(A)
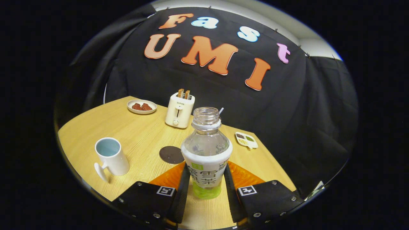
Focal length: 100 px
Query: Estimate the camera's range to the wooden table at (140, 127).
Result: 42 cm.
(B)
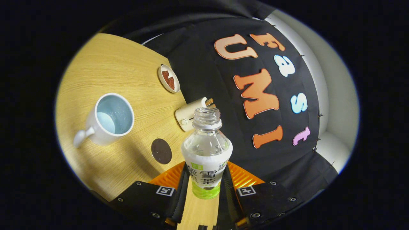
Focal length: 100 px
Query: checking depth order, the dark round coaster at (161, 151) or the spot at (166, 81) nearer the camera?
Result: The dark round coaster at (161, 151).
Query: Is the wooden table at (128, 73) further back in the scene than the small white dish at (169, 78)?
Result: Nope.
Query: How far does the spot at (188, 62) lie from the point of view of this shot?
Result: 70 cm.
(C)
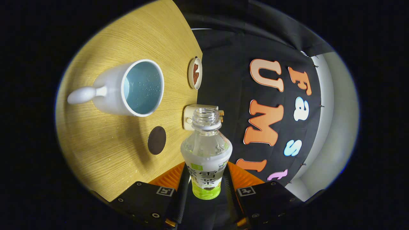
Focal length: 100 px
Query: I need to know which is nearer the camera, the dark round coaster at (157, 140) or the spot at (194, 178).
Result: The spot at (194, 178).
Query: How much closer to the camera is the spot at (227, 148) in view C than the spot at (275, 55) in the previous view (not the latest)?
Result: 51 cm.
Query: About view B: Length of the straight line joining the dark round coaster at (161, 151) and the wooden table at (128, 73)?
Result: 36 cm.
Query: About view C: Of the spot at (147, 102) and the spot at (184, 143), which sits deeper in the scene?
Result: The spot at (147, 102).
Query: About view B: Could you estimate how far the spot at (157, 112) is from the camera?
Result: 40 cm.
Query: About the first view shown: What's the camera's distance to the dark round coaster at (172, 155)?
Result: 32 cm.
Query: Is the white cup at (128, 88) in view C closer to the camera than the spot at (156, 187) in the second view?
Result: Nope.
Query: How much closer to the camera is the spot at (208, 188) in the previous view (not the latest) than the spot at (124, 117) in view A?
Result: 31 cm.
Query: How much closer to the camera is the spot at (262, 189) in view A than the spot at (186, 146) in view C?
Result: 4 cm.
